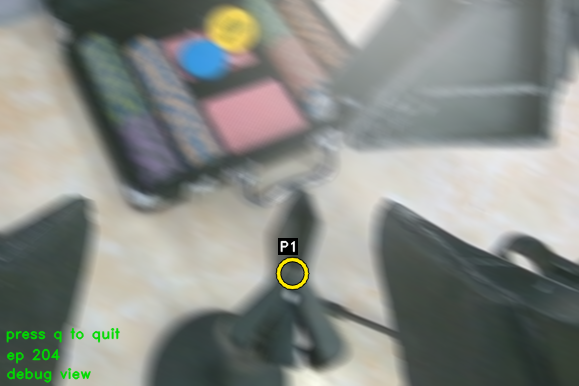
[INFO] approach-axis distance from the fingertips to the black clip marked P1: 0.023 metres
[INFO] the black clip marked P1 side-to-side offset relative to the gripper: 0.028 metres right
